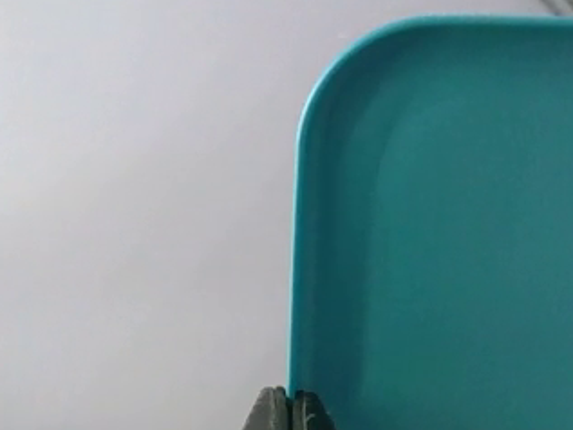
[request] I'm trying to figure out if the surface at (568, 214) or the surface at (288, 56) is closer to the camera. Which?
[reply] The surface at (568, 214).
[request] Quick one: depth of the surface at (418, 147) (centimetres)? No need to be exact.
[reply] 15 centimetres.
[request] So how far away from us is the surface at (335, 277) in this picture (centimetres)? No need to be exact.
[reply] 15 centimetres.
